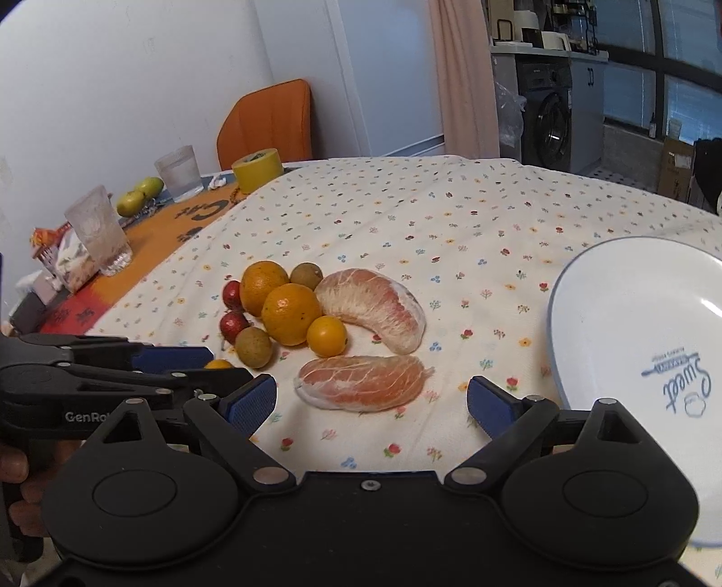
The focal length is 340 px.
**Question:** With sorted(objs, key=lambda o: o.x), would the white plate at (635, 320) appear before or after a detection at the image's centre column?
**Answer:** after

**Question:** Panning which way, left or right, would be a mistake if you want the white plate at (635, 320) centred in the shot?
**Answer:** left

